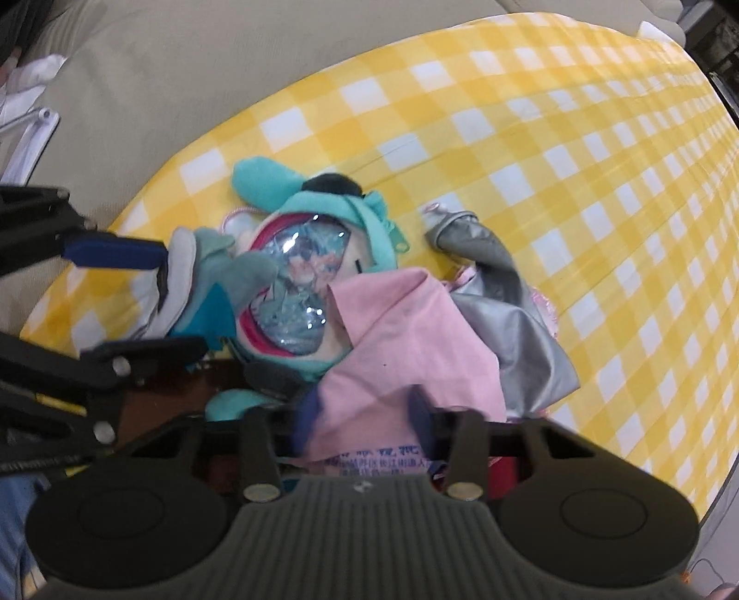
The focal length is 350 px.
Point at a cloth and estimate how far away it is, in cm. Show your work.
Pixel: (409, 334)
Opposite edges: (377, 273), (406, 444)
Span in the image = √((406 - 377)² + (444 - 273)²) = 173 px
True span ≈ 7.9 cm
Depth = focal length × true span / span in the image = 350 × 7.9 / 173 = 16.0 cm
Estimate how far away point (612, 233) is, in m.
0.227
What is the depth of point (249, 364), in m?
0.167
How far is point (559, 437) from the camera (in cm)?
7.4
